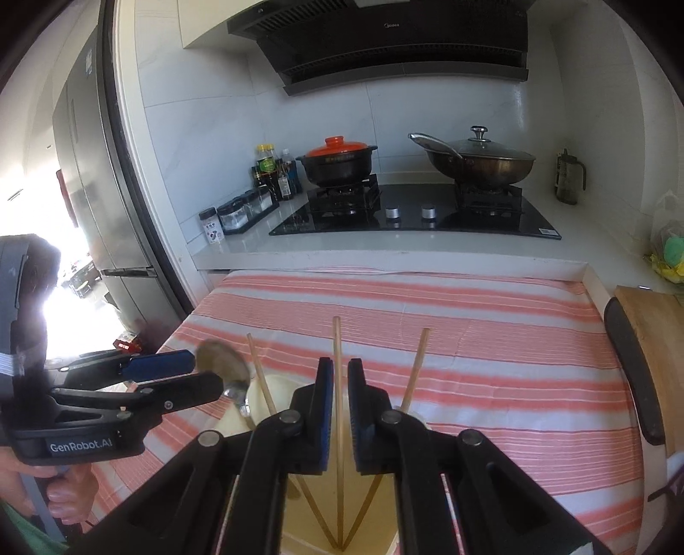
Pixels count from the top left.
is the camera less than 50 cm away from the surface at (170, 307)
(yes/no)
no

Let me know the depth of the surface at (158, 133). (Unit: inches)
~20.2 in

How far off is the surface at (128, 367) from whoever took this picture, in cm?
~13.6 cm

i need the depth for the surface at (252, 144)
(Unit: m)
~0.917 m

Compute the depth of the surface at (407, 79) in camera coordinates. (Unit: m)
~0.683 m

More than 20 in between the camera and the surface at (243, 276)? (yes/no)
yes

